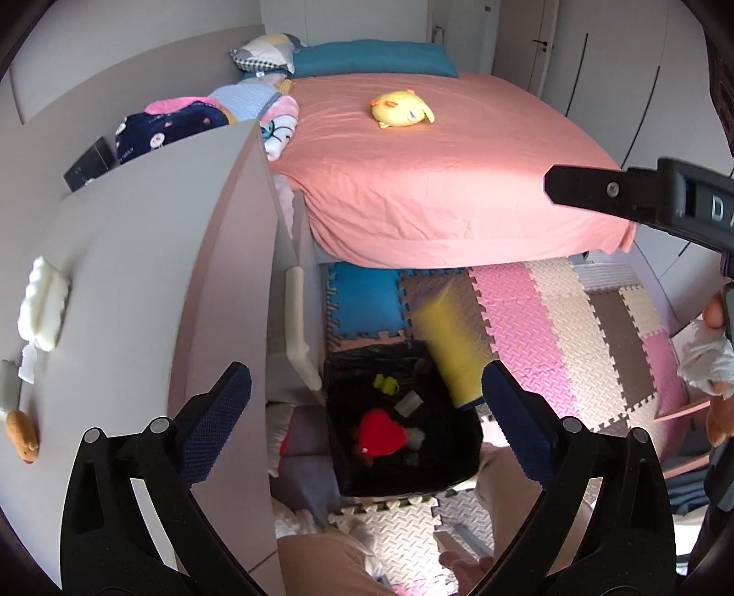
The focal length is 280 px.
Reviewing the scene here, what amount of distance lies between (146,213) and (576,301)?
1.376 meters

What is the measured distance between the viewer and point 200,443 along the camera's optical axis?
0.065m

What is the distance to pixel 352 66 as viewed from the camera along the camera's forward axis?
1.342m

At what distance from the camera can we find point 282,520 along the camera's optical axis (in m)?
0.481

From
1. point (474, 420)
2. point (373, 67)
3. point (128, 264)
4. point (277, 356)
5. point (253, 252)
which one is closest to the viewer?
point (128, 264)

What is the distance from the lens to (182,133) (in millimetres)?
421

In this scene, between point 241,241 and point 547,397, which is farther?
point 547,397

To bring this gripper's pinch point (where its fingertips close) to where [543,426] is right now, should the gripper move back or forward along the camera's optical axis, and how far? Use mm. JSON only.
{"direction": "back", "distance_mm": 68}

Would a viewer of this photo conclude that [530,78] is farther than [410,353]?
Yes

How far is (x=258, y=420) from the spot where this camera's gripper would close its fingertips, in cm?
18.0

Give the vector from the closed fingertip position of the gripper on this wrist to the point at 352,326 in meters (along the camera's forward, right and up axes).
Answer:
(0.842, -0.057, -0.080)

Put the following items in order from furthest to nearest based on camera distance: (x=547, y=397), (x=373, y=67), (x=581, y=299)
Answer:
1. (x=373, y=67)
2. (x=581, y=299)
3. (x=547, y=397)

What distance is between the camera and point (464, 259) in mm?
1005

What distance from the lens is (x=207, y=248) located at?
7.32 inches

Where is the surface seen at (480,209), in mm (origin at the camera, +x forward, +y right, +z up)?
(824, 354, 264)

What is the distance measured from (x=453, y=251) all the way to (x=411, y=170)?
355 millimetres

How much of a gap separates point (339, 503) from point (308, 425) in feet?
0.860

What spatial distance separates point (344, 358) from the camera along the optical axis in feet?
2.176

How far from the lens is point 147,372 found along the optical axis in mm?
123

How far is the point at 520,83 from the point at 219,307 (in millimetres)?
3120

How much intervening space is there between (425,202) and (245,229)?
2.074ft

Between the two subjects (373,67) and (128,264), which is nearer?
(128,264)

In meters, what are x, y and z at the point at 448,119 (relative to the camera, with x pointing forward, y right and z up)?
(0.914, 0.308, 0.669)

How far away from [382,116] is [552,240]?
0.803 m

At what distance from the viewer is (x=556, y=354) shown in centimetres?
86.3

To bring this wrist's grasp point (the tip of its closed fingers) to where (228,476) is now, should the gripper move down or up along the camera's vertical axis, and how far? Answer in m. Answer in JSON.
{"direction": "down", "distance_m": 0.099}

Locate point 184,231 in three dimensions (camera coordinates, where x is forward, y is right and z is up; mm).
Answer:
(187, -146, 49)
